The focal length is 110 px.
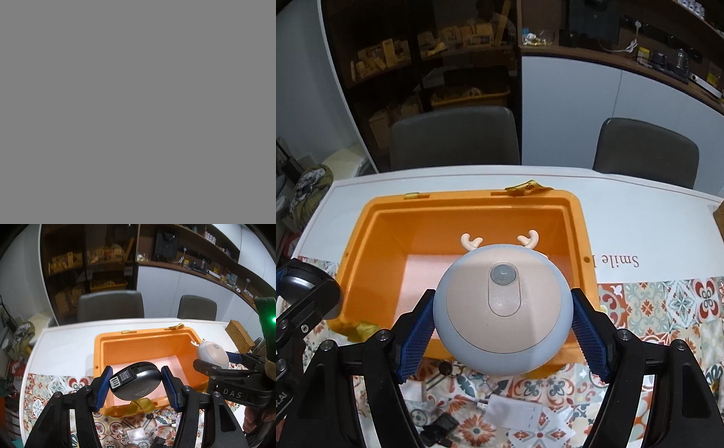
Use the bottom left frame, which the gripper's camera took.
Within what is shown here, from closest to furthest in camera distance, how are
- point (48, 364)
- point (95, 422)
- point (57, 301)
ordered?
point (95, 422), point (48, 364), point (57, 301)

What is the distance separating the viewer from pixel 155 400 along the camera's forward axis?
0.545 ft

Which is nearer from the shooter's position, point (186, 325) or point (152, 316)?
point (186, 325)

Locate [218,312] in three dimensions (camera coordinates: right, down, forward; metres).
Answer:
(1.256, -0.447, 1.229)

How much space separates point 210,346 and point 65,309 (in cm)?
123.8

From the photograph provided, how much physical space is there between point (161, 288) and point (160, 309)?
0.227m

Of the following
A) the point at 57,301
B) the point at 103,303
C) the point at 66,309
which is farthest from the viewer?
the point at 66,309

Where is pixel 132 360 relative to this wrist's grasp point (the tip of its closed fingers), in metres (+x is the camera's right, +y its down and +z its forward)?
(-0.014, 0.029, 0.224)

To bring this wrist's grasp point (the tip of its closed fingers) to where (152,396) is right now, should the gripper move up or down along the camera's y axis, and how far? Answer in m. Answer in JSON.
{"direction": "down", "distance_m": 0.135}

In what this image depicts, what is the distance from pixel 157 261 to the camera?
82.6 centimetres

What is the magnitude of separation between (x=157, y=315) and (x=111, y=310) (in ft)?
2.056

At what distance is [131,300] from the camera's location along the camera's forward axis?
0.564m

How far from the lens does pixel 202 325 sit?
588mm

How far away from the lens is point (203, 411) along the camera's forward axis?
0.839 ft

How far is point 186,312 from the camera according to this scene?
1.935 feet

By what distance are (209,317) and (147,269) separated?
1.982ft

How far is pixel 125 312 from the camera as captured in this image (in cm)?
58.7

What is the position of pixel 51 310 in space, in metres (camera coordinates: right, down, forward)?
(-0.869, -0.315, 0.791)

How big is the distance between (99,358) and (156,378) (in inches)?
6.06

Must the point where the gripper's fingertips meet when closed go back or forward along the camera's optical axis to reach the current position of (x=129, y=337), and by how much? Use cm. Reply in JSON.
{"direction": "forward", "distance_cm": 14.9}

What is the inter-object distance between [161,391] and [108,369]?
263 millimetres

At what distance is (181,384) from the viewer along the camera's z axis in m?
0.077

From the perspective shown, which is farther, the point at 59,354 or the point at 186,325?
the point at 186,325

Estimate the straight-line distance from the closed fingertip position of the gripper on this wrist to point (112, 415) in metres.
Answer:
0.099

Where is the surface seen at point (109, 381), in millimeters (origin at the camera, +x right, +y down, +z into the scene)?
(-27, 40, 98)

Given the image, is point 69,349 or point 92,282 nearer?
point 69,349

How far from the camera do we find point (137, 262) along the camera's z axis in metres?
0.664
